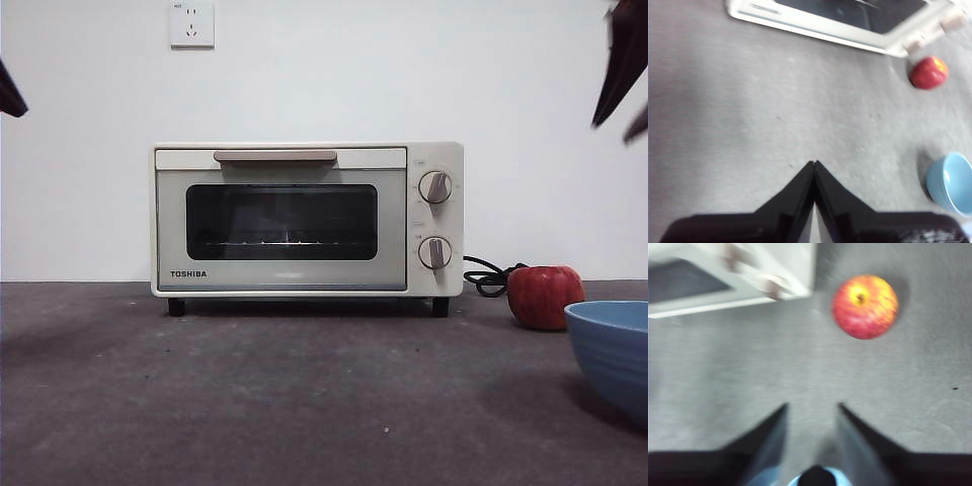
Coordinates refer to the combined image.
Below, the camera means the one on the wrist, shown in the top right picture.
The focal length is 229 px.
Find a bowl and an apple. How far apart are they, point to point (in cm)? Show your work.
Bowl: at (951, 183), depth ≈ 49.0 cm
Apple: at (929, 72), depth ≈ 50.4 cm
Difference across the image ≈ 24.4 cm
Depth difference = 50.4 - 49.0 = 1.4 cm
Total distance = √(difference across the image² + depth difference²) = √(24.4² + 1.4²) = 24.4 cm
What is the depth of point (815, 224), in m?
0.326
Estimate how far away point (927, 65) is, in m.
0.505
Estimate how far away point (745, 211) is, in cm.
28.2
